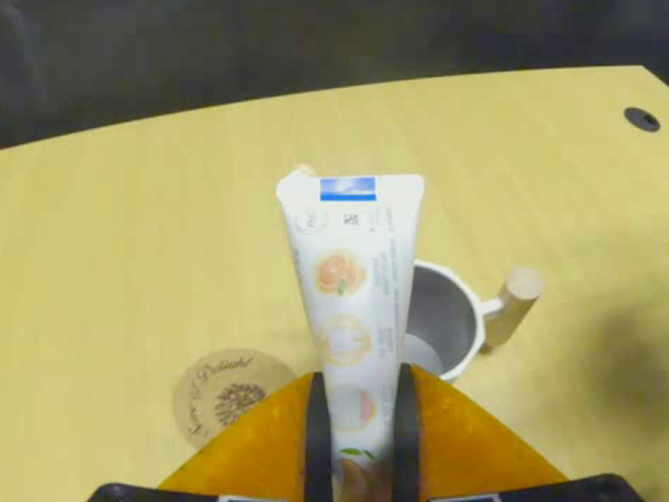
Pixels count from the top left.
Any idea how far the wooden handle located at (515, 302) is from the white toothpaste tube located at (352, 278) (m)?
around 0.168 m
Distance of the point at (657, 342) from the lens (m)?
around 0.300 m
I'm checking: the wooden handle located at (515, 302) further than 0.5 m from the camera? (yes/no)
no
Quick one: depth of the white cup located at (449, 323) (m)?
around 0.253 m
